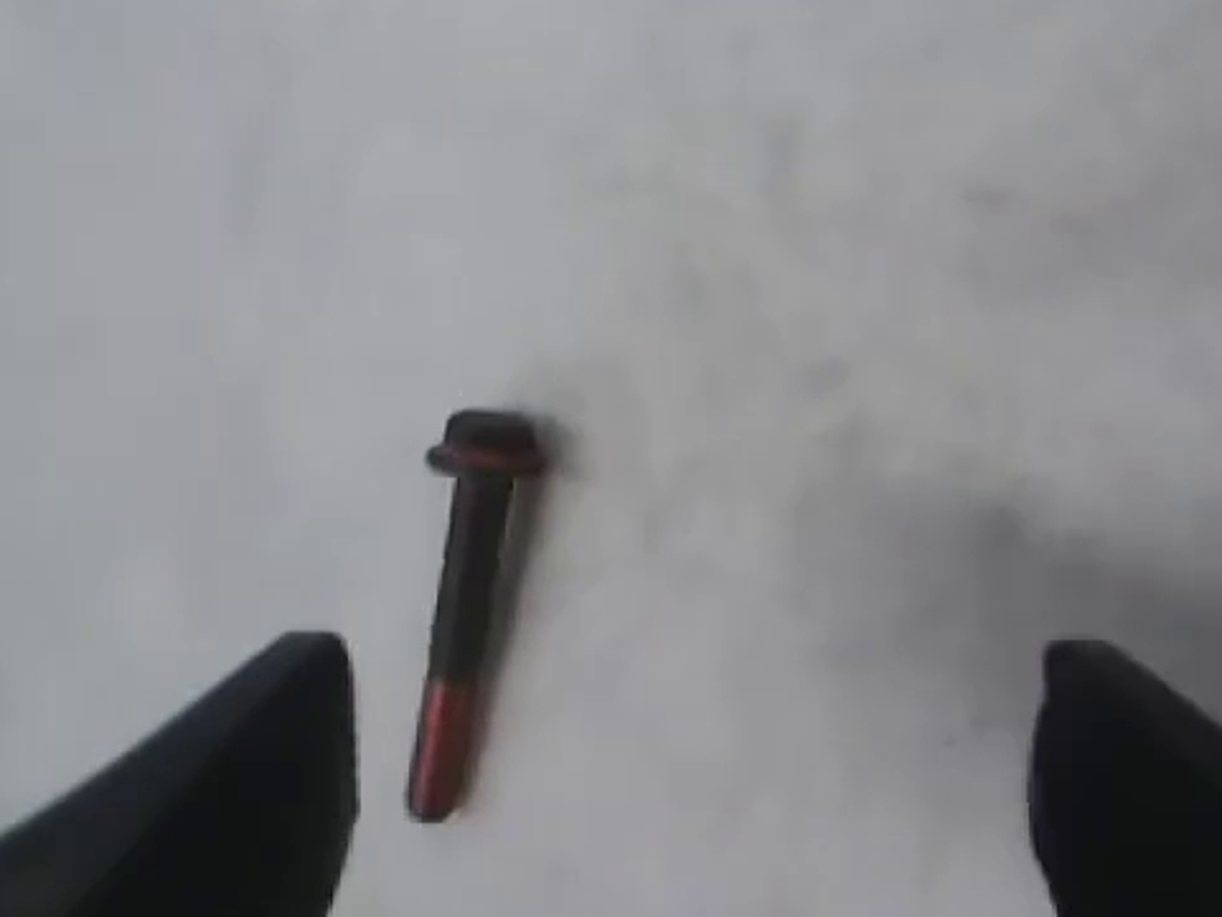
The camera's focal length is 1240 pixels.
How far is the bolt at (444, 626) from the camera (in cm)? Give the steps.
True size ~ 6.9 cm
Edge pixels: (409, 767), (498, 412)
Size in pixels = sqrt((498 - 409)**2 + (767 - 412)**2) = 366 px
Depth = focal length * true size / size in pixels = 1240 * 6.9 / 366 = 23.4 cm
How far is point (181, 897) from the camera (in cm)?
8.1
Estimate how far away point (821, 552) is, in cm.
20.3
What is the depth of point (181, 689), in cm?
26.6
